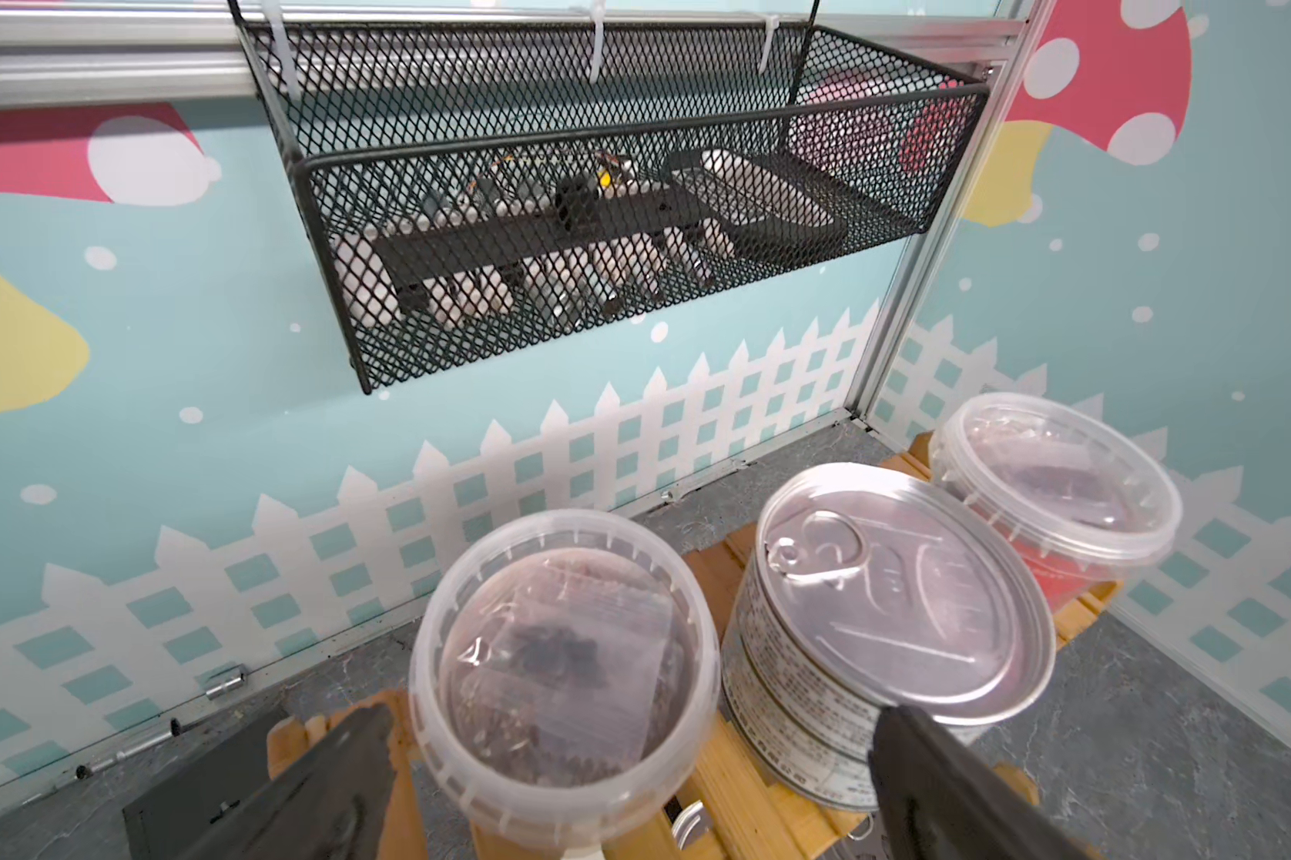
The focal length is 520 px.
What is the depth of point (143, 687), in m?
0.41
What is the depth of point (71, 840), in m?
0.36
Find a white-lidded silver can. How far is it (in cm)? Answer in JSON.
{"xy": [888, 607], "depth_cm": 13.1}
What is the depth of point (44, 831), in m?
0.36
